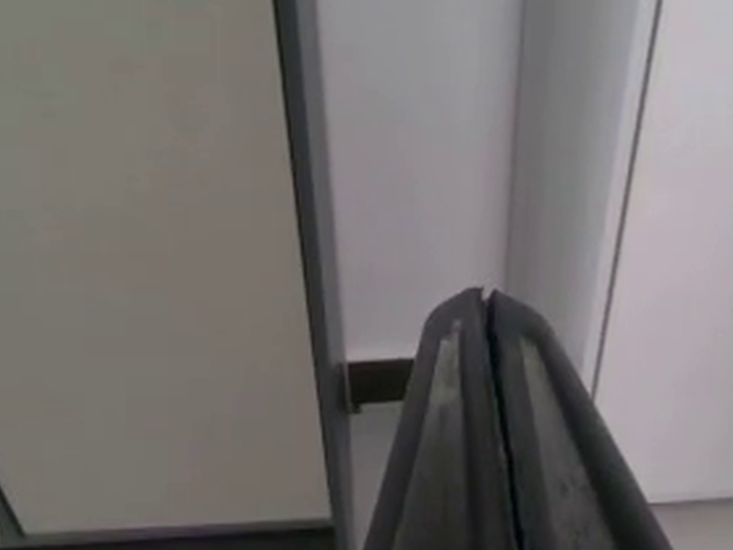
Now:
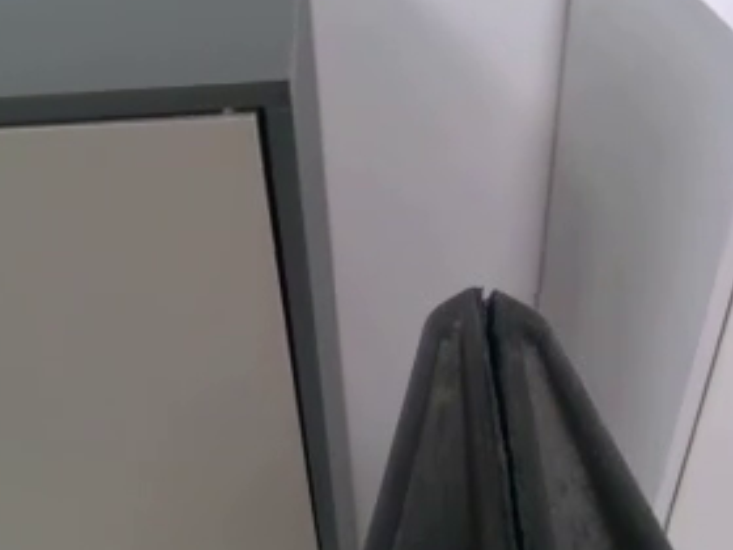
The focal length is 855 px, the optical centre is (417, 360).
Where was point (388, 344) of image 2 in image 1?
[370, 41]
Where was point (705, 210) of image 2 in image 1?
out of view
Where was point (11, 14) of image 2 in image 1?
out of view
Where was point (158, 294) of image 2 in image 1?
out of view
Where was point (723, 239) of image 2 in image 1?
out of view
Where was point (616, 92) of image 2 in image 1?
out of view
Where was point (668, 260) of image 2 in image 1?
out of view
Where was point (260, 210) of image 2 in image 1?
out of view
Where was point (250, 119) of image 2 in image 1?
out of view
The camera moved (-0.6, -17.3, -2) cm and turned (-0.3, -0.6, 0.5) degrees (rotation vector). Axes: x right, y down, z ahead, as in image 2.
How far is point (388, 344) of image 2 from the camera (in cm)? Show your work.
Match in image 1: (370, 41)
Lens distortion: small
Corrected for the turn = (370, 41) rotated by (0.3, 0.6, -0.5) degrees = (376, 36)
Shift in y = 36 - 344 = -308 px
Pixels from centre = 36 - 360 = -324 px
Depth = (focal length × move down - pixels from centre × move ahead) / shift = (855 × (-17.3) - (-324) × (-2)) / (-308) = (-14791.5 - 648) / (-308) = -15439.5 / (-308) = 50.1 cm
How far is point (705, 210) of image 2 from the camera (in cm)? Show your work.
Match in image 1: out of view, so can't triangulate
Estimated depth ≈ 24.7 cm
